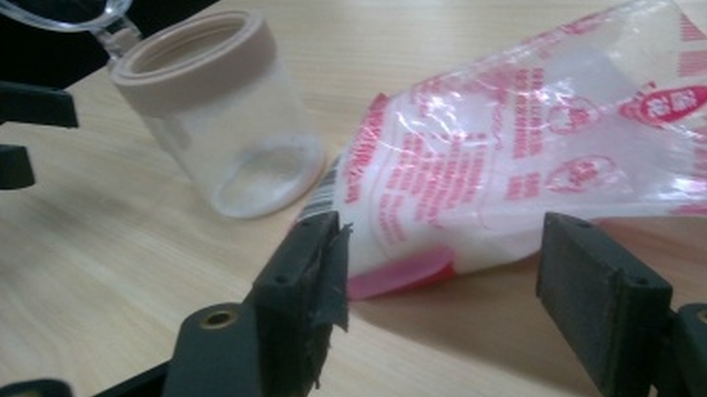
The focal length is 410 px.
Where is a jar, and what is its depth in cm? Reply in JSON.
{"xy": [223, 114], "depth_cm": 19.8}
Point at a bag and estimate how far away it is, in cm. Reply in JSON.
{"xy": [571, 147], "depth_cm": 14.4}
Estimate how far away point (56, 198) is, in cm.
31.8
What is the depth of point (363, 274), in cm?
16.5
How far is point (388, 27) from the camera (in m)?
0.401
